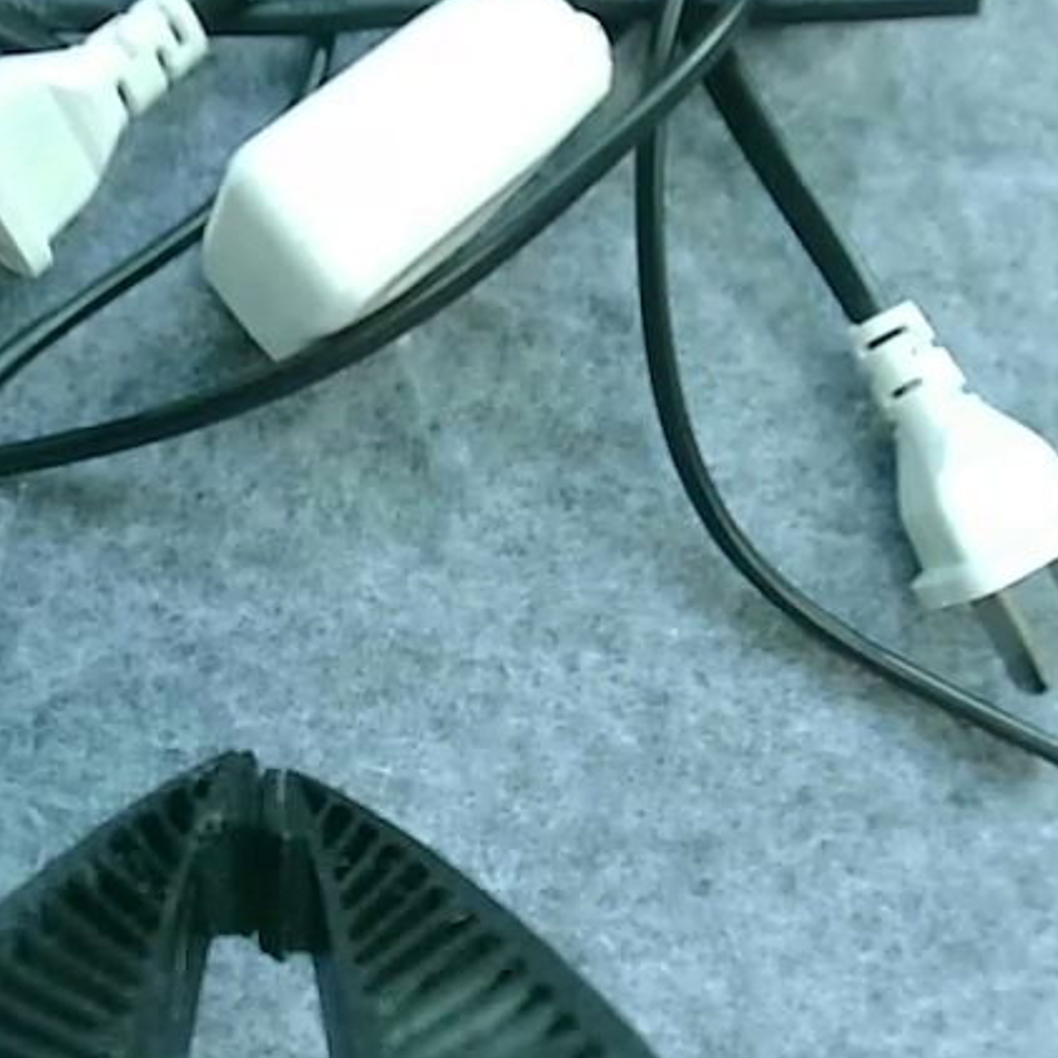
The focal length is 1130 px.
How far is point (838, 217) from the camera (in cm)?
16.8
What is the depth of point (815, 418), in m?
0.161
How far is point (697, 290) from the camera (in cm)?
16.4
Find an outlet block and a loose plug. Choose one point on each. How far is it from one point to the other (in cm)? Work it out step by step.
Outlet block: at (408, 149), depth ≈ 12.5 cm
Loose plug: at (31, 136), depth ≈ 14.2 cm
Difference in the image plane ≈ 4.7 cm
Depth difference = 14.2 - 12.5 = 1.7 cm
Straight-line distance = √(difference in the image plane² + depth difference²) = √(4.7² + 1.7²) = 5.0 cm
